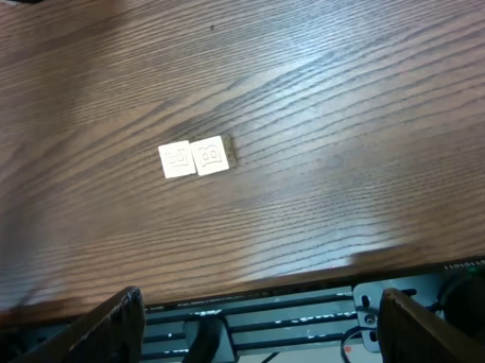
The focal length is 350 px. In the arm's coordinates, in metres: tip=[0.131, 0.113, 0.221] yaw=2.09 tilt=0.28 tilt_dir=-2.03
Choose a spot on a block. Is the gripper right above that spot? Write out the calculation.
Block: at (175, 151)
Spot straight below the gripper: (301, 170)
Error right in the picture ≈ -0.111 m
Error up in the picture ≈ 0.018 m
Picture right, in the arm's axes = (cos(yaw), sin(yaw)) = (cos(2.09), sin(2.09)) = (-0.496, 0.868)
Picture up, in the arm's axes = (-sin(yaw), cos(yaw)) = (-0.868, -0.496)
Move = error right · picture right + error up · picture up = -0.111 · (-0.496, 0.868) + 0.018 · (-0.868, -0.496) = (0.039, -0.105) m
Goal = tip + move = (0.131, 0.113) + (0.039, -0.105) = (0.170, 0.008) m
Distance to move = √(0.039² + (-0.105)²) = 0.112 m
Lined up (within 0.02 m)? 0.112 ≥ 0.02, so no
